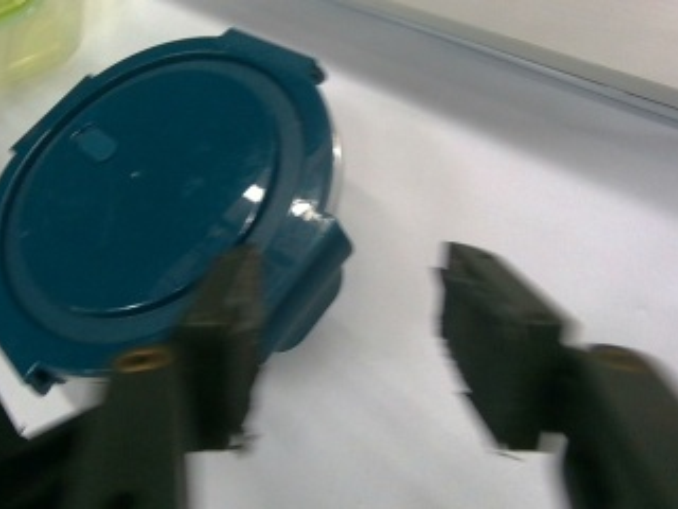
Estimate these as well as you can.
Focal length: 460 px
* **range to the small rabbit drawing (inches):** not in this picture
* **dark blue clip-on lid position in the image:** (x=151, y=213)
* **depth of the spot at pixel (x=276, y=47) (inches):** 7.1
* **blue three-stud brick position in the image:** no blue three-stud brick in view
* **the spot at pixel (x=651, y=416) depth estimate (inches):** 2.3
